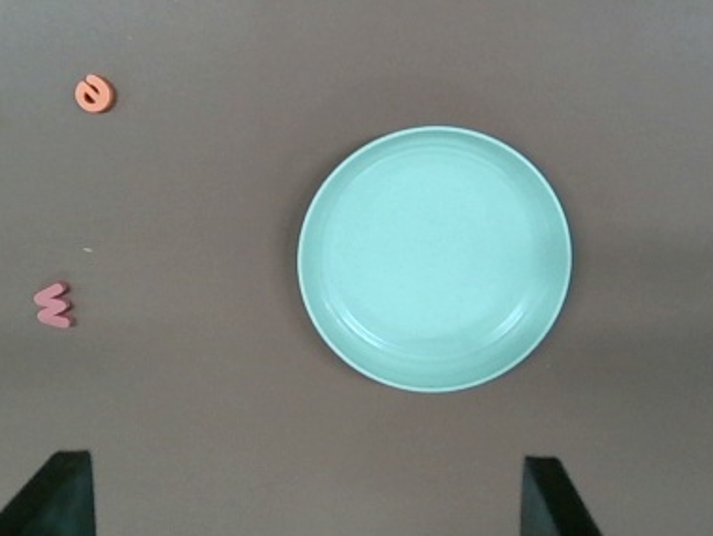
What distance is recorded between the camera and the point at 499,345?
55.5 cm

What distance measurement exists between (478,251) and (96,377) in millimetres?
315

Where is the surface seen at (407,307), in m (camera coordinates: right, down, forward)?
(0.039, 0.029, 0.559)

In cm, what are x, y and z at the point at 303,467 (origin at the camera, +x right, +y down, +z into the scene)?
(-4.2, 15.9, 60.1)

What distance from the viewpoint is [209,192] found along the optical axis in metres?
0.55

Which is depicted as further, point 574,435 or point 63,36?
point 574,435

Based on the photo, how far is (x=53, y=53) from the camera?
0.52 metres

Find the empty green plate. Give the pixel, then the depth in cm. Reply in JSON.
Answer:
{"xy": [435, 258], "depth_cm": 54.9}

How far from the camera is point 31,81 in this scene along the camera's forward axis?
1.724 ft

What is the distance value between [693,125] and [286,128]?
0.30 m

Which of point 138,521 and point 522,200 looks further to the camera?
point 138,521

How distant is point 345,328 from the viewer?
0.56 meters

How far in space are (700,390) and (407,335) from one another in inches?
9.30

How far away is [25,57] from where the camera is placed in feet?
1.71

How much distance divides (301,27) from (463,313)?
0.24 m

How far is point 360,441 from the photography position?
59.3 cm

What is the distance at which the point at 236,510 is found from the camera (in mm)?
612
